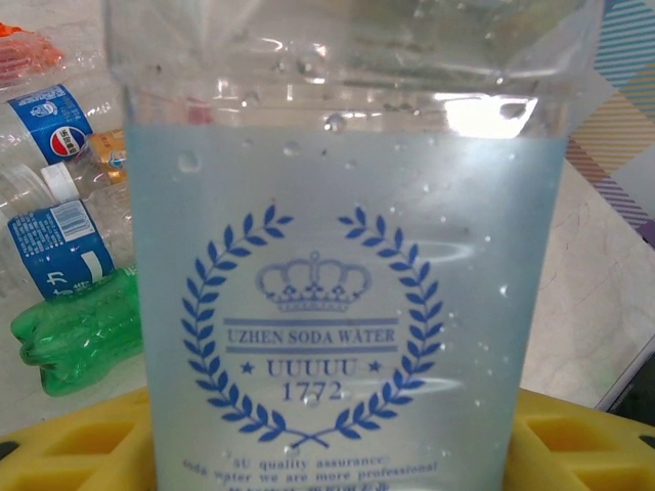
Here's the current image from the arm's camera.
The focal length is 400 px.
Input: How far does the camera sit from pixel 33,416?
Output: 25.8 cm
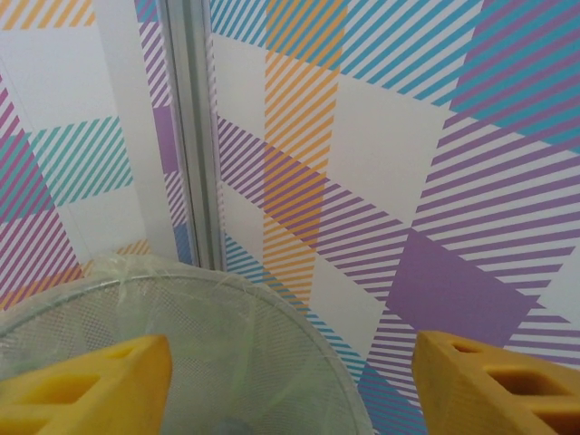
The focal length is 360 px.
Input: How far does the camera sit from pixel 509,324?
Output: 22.6 cm
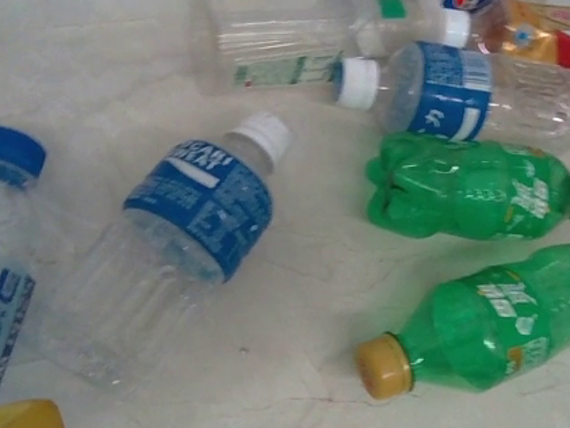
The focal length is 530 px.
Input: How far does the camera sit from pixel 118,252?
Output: 24.7 cm
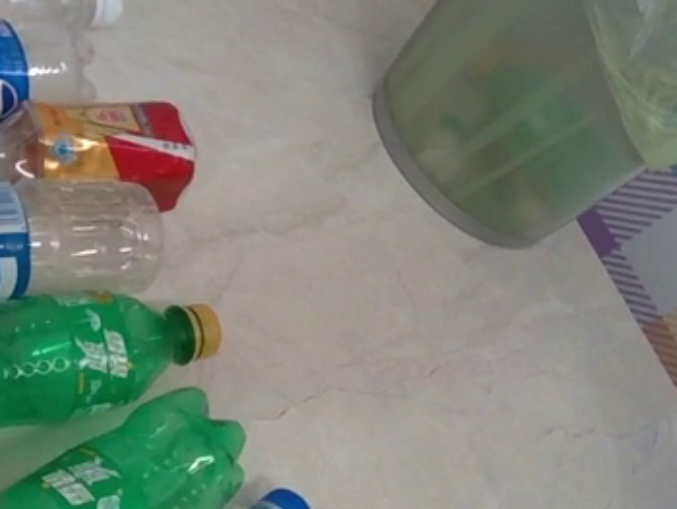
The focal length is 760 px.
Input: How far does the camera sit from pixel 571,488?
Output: 55.6 cm
